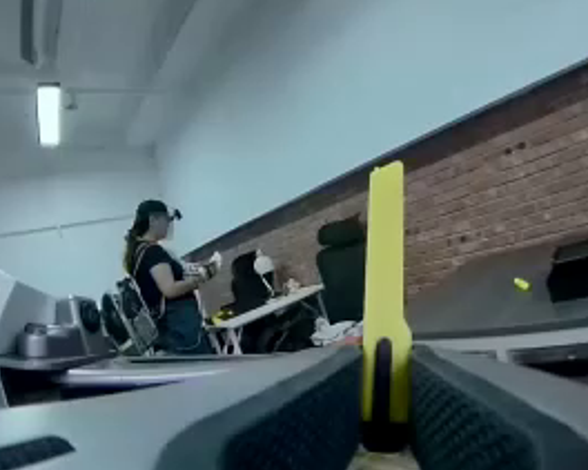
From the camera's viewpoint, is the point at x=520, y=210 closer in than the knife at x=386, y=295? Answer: Nope
